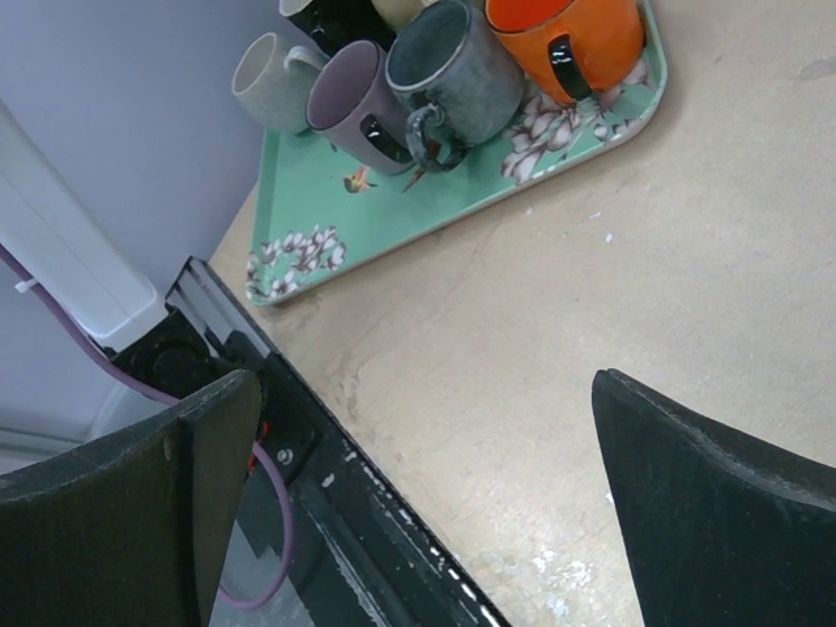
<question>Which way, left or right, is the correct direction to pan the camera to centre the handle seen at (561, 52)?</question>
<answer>Right.</answer>
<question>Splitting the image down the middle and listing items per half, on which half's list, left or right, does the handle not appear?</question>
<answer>Left.</answer>
